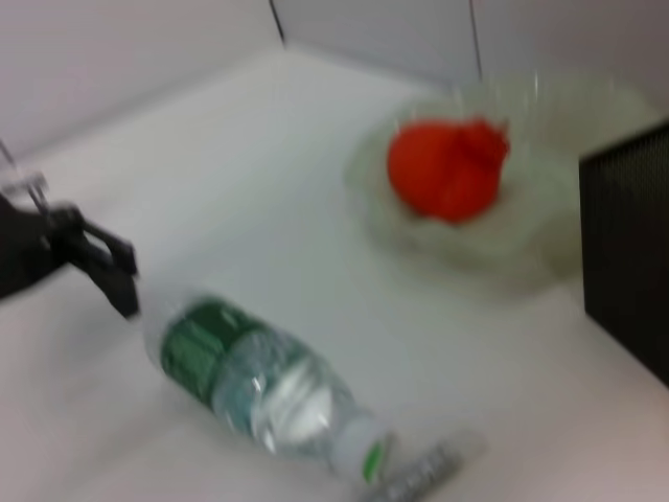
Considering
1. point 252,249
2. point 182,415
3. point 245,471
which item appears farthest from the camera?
point 252,249

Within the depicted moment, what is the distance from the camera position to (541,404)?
0.33 metres

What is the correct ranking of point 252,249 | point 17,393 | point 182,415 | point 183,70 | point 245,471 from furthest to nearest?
point 183,70 > point 252,249 > point 17,393 > point 182,415 > point 245,471

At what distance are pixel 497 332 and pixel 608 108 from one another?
0.651 feet

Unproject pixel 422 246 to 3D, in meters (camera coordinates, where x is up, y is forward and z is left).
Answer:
(0.004, 0.462, -0.059)

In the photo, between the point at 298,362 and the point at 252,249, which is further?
the point at 252,249

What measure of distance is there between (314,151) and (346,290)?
227 mm

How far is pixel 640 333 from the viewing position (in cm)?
32.3

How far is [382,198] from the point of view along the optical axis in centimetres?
45.0

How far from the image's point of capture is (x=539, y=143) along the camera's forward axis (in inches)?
19.99

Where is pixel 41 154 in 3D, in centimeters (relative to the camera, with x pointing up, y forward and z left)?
(12.4, 80.9, 38.0)

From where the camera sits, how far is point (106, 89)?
821 millimetres

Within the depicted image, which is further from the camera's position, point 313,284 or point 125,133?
point 125,133

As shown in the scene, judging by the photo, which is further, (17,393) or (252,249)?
(252,249)

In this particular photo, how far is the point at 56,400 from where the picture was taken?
0.43 metres

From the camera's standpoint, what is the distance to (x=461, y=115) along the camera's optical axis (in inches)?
20.53

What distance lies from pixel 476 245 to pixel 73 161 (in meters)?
0.57

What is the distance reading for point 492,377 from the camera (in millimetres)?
352

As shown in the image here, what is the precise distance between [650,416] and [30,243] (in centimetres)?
33.8

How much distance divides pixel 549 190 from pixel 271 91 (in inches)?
16.89

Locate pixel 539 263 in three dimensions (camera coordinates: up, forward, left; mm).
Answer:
(-7, 416, -130)

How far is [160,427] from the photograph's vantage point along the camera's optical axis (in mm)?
385

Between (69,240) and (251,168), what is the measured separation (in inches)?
10.91
